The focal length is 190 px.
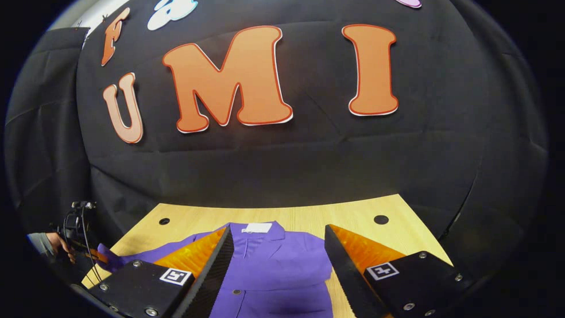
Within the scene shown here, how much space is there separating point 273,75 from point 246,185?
406mm

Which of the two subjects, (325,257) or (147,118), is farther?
(147,118)

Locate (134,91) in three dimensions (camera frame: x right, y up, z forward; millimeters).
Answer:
(-482, 246, 419)

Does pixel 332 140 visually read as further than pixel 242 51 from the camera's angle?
Yes

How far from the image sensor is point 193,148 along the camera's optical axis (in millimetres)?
532

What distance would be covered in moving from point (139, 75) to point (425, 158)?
3.371 feet

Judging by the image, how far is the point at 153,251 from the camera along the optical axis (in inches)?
16.11

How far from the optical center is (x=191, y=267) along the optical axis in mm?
83

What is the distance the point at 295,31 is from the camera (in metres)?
0.34

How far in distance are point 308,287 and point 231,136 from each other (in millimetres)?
486

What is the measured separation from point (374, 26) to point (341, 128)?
13.49 inches

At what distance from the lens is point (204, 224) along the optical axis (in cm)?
59.9

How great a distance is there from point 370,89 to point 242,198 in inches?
23.05

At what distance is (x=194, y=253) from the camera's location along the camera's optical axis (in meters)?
0.10

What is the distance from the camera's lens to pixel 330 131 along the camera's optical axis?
19.28 inches

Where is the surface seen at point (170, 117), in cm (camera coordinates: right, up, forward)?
(-33.6, 14.0, 47.0)

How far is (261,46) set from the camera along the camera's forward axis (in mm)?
357

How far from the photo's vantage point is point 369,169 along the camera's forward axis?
57.0cm

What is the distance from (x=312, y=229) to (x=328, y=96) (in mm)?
451

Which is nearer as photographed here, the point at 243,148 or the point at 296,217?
the point at 243,148

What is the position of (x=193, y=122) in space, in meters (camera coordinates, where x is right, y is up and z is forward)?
(-0.252, 0.116, 0.474)
